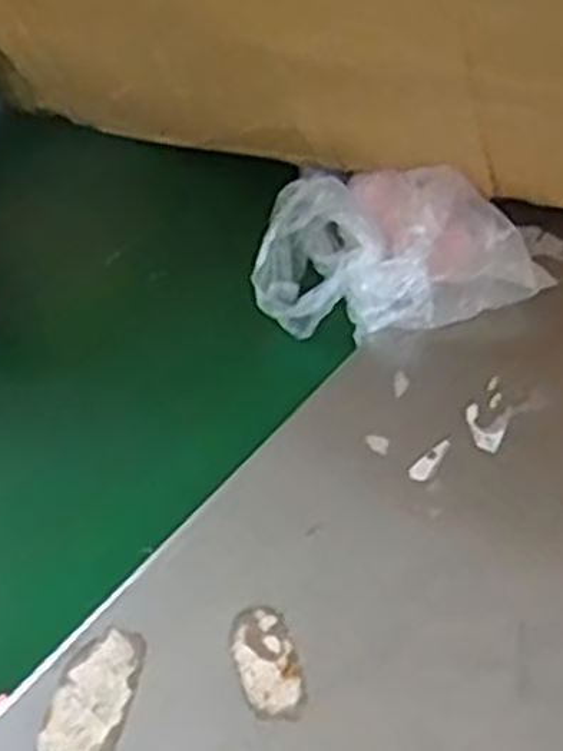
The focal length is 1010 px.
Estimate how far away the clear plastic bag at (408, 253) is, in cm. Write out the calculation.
Endpoints: (254, 263), (562, 244)
Real span ~ 15.1 cm
Apparent span = sqrt((562 - 254)**2 + (263 - 244)**2) = 309 px
Distance = focal length * real span / apparent span = 1010 * 15.1 / 309 = 49.4 cm
